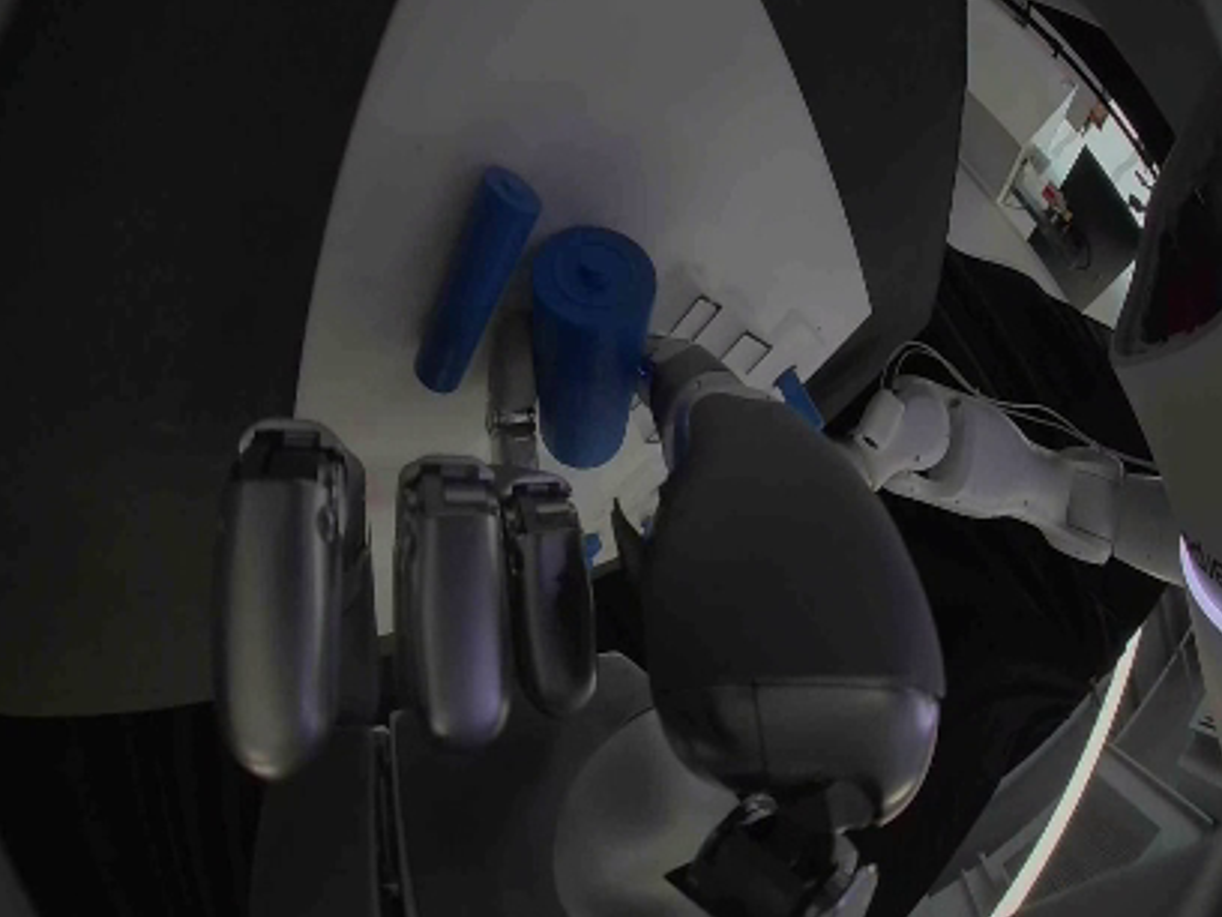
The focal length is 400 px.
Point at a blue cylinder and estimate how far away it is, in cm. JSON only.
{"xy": [501, 214], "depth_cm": 8.0}
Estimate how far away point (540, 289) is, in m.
0.099
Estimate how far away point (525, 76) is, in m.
0.073
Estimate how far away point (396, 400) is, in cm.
12.1
